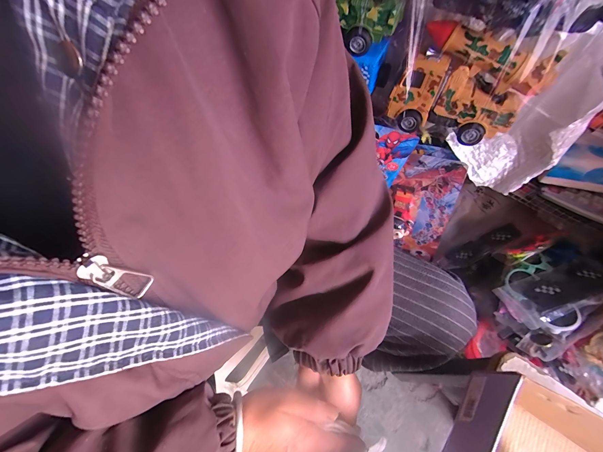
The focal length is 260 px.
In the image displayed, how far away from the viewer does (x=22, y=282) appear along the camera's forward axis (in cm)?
9.5

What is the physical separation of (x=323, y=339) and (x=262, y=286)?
0.399ft

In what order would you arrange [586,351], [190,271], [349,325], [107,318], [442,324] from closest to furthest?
[107,318] → [190,271] → [349,325] → [442,324] → [586,351]

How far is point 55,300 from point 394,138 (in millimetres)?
418

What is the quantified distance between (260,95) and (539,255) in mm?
560

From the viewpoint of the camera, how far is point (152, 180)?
0.403 feet

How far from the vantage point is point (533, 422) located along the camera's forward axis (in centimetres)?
29.0

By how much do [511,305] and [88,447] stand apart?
54.2cm

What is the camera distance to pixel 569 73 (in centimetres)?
30.1

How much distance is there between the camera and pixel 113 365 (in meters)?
0.120

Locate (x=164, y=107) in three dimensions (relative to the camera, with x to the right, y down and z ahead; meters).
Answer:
(-0.059, -0.052, 0.115)

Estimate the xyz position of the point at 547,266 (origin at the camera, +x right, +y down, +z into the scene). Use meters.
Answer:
(0.416, 0.069, 0.446)

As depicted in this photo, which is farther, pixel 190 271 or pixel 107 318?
pixel 190 271

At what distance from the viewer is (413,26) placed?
0.276m

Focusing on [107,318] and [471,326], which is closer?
[107,318]

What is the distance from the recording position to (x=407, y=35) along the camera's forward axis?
289 millimetres

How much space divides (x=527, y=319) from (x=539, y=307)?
27 mm

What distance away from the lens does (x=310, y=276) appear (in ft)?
0.884

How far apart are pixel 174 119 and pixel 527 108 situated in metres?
0.437

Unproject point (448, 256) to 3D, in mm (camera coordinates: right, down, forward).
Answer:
(311, 64, 557)

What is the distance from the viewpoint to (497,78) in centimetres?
28.9

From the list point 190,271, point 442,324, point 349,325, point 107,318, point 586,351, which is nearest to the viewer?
point 107,318

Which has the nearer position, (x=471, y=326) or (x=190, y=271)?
(x=190, y=271)
